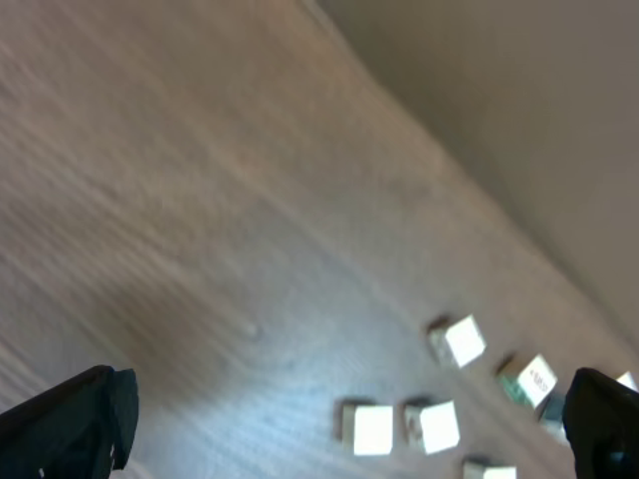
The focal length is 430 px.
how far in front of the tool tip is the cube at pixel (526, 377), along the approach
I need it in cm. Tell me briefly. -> Estimated 21.8 cm.
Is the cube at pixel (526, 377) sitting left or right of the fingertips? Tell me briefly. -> It's right for the cube at pixel (526, 377).
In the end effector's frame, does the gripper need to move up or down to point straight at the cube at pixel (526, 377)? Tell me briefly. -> You'd move down.
